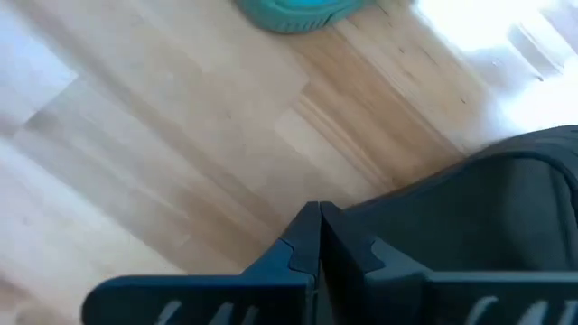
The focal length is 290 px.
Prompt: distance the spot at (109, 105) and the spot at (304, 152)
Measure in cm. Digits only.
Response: 10.5

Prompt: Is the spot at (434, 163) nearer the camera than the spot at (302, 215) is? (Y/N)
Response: N

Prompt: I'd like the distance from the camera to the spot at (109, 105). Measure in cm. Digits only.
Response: 14.7

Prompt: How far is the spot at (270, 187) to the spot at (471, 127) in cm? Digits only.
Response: 14.9

